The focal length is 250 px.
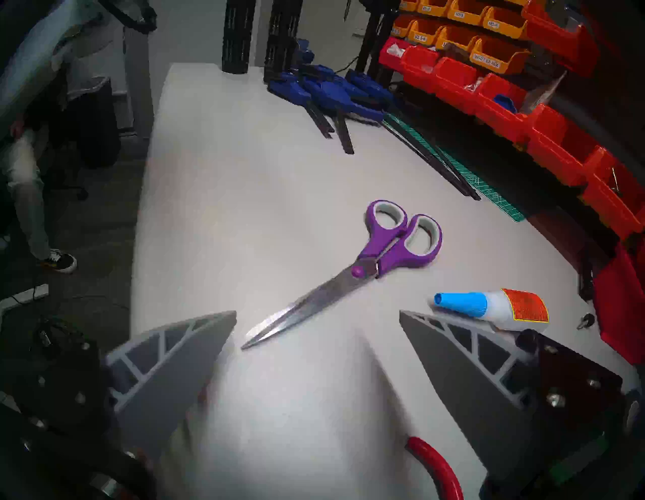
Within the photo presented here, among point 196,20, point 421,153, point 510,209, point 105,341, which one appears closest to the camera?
point 510,209

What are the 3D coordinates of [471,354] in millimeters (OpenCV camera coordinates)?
(45, 31, 66)

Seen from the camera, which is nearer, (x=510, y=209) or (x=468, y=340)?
(x=468, y=340)

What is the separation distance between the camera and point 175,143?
26.7 centimetres

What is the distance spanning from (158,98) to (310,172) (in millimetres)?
2229

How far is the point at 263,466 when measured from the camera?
0.095 m

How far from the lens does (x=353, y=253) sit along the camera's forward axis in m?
0.201

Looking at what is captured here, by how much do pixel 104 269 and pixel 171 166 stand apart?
3.884 feet

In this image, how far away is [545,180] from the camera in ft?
1.518

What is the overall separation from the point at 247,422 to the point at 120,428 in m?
0.075

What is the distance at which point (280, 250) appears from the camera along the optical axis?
187 mm

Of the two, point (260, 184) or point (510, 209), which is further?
point (510, 209)

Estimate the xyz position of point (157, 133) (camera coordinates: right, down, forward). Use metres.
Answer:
(-0.200, -0.142, 0.277)

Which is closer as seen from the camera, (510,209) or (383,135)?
(510,209)

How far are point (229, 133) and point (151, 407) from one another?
1.060ft

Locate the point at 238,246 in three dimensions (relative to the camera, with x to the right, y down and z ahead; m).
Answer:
(-0.059, -0.001, 0.181)

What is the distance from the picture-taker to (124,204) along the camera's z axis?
4.346ft

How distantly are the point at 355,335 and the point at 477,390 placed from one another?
0.094 m

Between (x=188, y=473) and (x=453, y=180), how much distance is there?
1.367 feet

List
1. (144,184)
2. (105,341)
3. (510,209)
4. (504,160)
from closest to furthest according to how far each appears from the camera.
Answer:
(144,184), (510,209), (504,160), (105,341)

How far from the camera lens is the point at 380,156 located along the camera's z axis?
35.7cm

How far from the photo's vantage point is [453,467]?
0.104 m

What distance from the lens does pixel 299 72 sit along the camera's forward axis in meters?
0.467
